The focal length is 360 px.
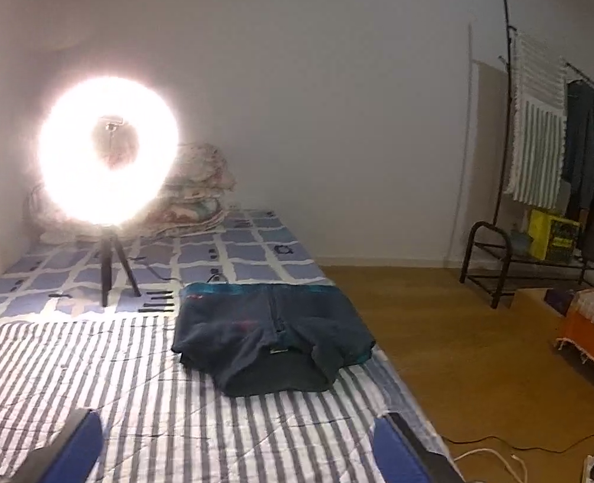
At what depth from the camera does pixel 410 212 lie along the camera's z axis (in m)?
1.934

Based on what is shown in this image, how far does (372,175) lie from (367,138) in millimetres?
188

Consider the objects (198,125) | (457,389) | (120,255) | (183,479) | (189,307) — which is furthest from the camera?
(198,125)

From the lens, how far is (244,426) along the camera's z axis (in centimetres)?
42.4

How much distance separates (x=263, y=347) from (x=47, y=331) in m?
0.442

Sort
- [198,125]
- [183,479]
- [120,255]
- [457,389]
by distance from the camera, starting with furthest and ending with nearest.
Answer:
[198,125] → [457,389] → [120,255] → [183,479]

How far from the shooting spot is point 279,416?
0.449 metres

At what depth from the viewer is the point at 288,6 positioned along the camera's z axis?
57.42 inches

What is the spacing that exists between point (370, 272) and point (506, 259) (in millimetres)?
728

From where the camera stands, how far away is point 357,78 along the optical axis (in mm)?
1642

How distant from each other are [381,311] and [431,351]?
31.2 centimetres

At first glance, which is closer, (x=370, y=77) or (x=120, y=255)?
(x=120, y=255)

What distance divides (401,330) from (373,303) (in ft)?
0.724

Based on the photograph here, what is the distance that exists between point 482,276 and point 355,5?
1.593 meters

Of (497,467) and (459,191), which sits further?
(459,191)

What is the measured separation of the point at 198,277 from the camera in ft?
2.952

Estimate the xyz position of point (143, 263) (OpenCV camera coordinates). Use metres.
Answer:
(-0.436, 0.055, 0.967)

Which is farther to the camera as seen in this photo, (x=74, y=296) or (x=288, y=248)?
(x=288, y=248)

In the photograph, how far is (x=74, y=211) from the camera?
26.81 inches

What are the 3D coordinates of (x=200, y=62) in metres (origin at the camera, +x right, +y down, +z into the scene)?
(-0.389, -0.820, 1.446)

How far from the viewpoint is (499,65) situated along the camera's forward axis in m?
1.791

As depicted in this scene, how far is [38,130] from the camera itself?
1106mm

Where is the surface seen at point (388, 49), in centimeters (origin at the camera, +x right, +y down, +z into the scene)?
(49.9, -98.4, 163.1)
